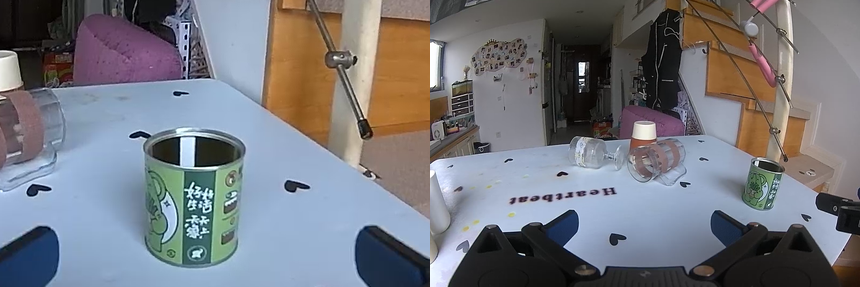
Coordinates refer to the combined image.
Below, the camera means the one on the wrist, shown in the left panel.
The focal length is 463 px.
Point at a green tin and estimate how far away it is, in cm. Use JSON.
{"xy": [195, 197], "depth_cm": 30.8}
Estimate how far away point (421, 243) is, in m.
0.360
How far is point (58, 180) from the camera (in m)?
0.442
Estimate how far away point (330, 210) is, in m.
0.412
